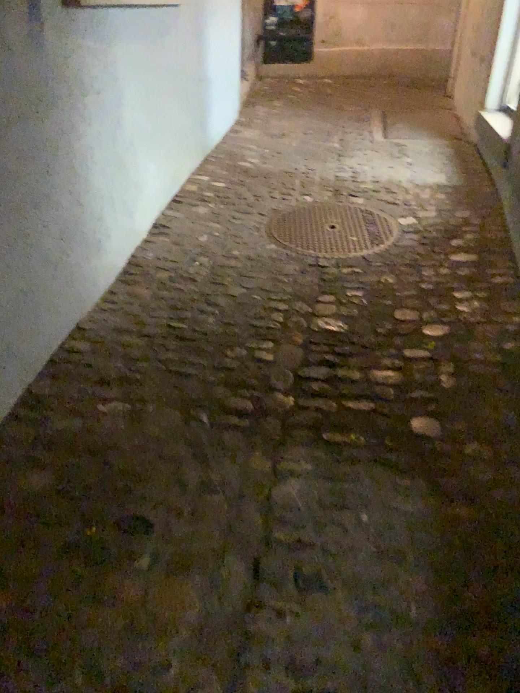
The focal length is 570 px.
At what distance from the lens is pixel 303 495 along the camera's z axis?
156cm

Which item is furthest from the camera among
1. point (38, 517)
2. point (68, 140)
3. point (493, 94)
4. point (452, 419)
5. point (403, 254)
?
point (493, 94)

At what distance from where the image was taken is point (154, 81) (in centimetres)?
291

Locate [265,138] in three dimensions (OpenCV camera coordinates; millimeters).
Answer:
(51, -1563, 4453)

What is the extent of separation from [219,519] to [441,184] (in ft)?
9.39

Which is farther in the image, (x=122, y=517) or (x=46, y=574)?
(x=122, y=517)

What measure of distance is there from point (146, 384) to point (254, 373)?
37 cm

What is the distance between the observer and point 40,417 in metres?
1.79

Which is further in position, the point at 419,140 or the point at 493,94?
the point at 419,140

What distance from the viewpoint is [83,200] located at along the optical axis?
7.22ft

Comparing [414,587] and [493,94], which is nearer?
[414,587]

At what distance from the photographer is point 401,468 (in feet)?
5.35

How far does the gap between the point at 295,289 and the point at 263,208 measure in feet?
3.15

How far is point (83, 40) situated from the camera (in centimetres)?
214

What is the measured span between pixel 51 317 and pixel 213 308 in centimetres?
65

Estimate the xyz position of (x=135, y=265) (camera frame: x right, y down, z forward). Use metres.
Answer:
(-0.57, -0.34, 2.65)

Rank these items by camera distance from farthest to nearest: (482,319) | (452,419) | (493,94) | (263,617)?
(493,94), (482,319), (452,419), (263,617)

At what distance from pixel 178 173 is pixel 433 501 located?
2.59 m

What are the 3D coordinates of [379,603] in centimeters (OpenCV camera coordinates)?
(27, 59, 128)

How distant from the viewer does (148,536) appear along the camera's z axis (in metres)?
1.44

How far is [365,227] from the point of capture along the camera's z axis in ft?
10.2

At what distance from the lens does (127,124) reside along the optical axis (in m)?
2.60

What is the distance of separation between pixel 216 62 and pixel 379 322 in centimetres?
269
